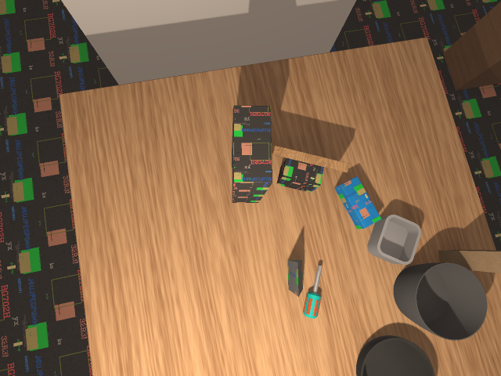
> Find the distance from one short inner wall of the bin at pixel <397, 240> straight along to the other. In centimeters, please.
6.6
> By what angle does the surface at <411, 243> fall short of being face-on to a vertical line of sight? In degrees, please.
89
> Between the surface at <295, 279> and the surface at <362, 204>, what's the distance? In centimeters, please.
18.1
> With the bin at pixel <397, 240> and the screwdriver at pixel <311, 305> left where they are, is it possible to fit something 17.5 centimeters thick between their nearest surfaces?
No
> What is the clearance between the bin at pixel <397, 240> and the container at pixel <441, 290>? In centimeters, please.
1.1
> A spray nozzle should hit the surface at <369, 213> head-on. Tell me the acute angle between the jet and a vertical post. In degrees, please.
0
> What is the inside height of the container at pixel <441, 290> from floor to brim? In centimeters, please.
7.9
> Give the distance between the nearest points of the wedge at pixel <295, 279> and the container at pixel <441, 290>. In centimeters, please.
16.3
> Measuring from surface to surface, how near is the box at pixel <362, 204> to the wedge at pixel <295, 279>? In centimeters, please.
11.8
